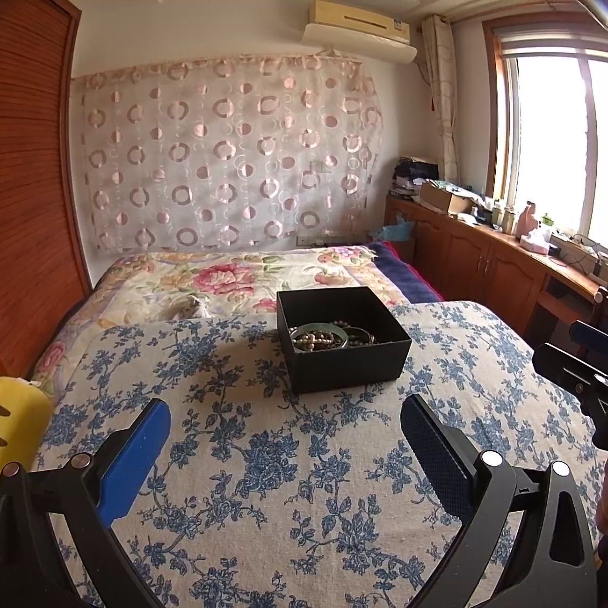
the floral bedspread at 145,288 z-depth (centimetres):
109
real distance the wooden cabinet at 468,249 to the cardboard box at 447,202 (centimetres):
34
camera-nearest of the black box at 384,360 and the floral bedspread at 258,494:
floral bedspread
